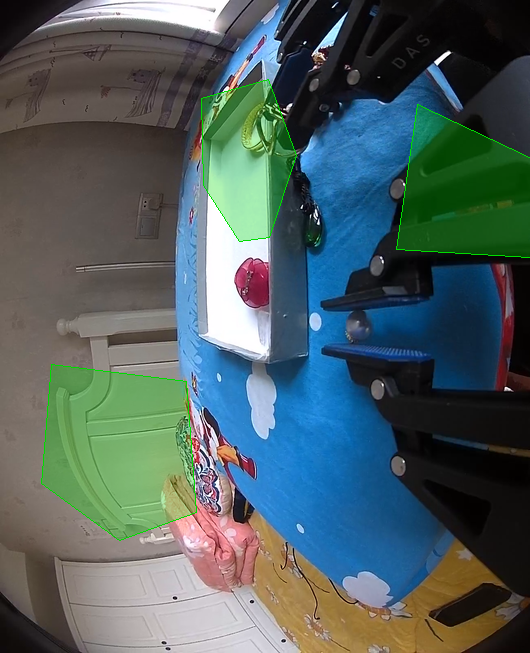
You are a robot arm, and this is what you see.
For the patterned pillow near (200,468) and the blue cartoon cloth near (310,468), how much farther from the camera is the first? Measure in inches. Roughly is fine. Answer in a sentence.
Behind the blue cartoon cloth near (310,468), at a greater camera distance, sits the patterned pillow near (200,468), by 18 inches.
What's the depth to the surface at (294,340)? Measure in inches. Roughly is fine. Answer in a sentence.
The photo places the surface at (294,340) at a depth of 7 inches.
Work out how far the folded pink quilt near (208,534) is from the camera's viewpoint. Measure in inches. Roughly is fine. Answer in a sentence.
The camera is separated from the folded pink quilt near (208,534) by 29 inches.
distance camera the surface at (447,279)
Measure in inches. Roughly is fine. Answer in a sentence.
The depth of the surface at (447,279) is 4 inches.
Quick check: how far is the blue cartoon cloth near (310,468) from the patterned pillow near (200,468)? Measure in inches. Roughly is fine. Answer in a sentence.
As the crow flies, the blue cartoon cloth near (310,468) to the patterned pillow near (200,468) is 23 inches.
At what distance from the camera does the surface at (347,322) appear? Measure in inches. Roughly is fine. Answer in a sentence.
As far as I can tell, the surface at (347,322) is 5 inches from the camera.
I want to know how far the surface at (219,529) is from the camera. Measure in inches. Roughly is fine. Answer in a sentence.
From the viewpoint of this photo, the surface at (219,529) is 30 inches away.
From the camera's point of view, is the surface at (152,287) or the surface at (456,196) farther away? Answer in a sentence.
As for the surface at (456,196) and the surface at (152,287), the farther away is the surface at (152,287).
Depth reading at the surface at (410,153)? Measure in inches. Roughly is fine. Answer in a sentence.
As far as I can tell, the surface at (410,153) is 4 inches from the camera.
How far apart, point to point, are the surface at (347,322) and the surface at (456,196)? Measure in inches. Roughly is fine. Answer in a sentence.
The vector from the surface at (347,322) to the surface at (456,196) has a length of 3 inches.
